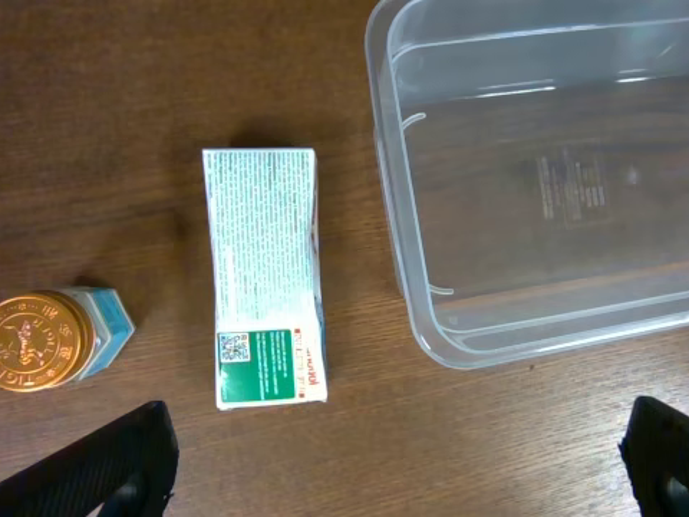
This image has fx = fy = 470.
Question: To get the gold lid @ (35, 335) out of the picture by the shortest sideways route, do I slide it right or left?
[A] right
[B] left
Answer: B

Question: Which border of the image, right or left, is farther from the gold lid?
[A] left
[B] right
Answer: B

